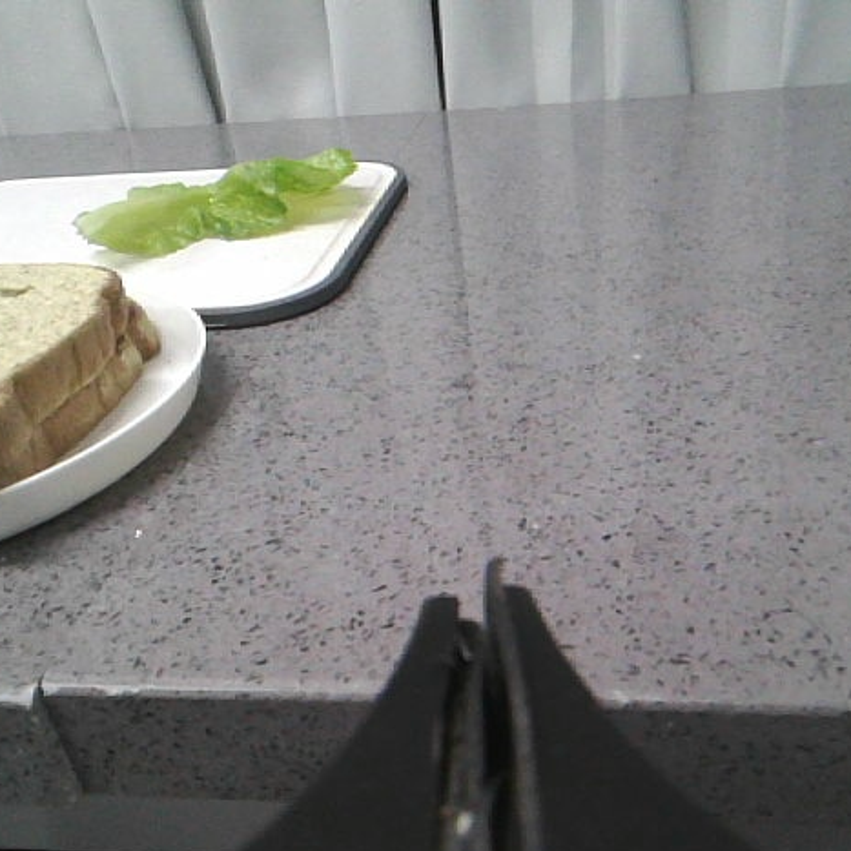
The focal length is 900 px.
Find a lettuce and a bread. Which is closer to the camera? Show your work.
Lettuce: at (159, 219), depth ≈ 46.6 cm
Bread: at (8, 356), depth ≈ 28.0 cm
Compare the depths: 28.0 < 46.6
Answer: bread
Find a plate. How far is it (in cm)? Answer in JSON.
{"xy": [153, 405], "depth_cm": 28.4}
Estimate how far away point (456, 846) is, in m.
0.068
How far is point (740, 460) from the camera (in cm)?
26.8
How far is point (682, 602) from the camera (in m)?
0.218
